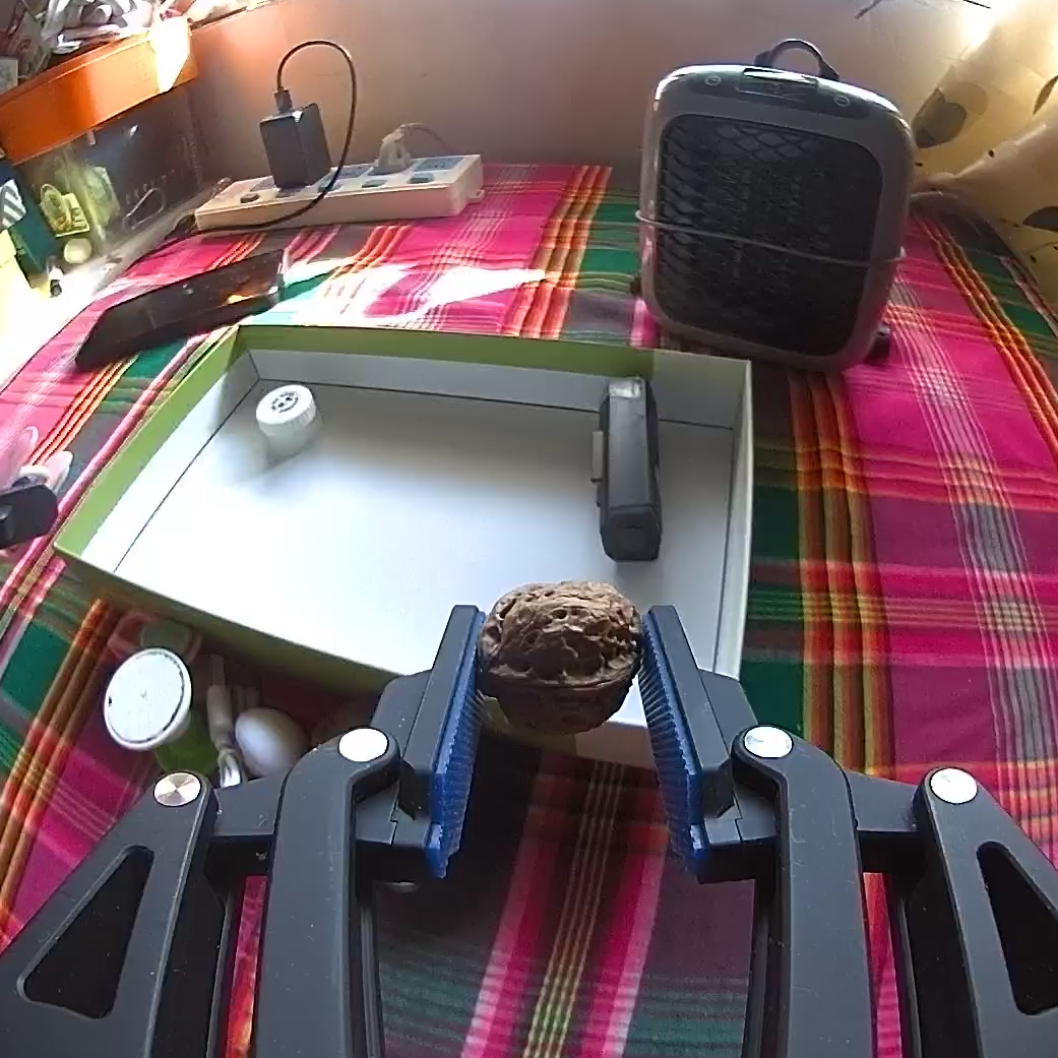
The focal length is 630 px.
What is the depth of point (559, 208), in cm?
42.7
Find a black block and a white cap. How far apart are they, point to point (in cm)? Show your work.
Black block: pixel (628, 483), depth ≈ 20.1 cm
White cap: pixel (288, 412), depth ≈ 24.8 cm
Difference in the image plane ≈ 14.0 cm
Depth difference = 24.8 - 20.1 = 4.7 cm
Straight-line distance = √(difference in the image plane² + depth difference²) = √(14.0² + 4.7²) = 14.8 cm
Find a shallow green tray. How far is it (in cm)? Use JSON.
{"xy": [150, 488], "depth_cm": 23.1}
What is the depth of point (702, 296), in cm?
26.5
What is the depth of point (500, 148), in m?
0.528
